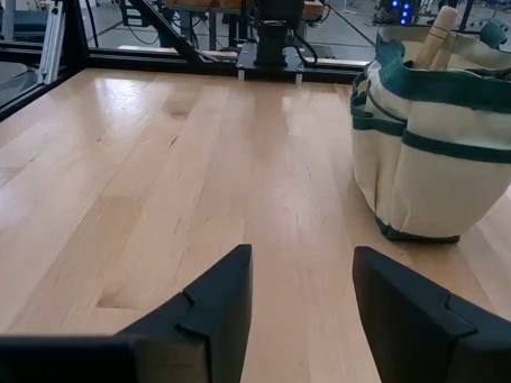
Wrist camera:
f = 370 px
| tool tip to the bag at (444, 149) | 7.2 inches |
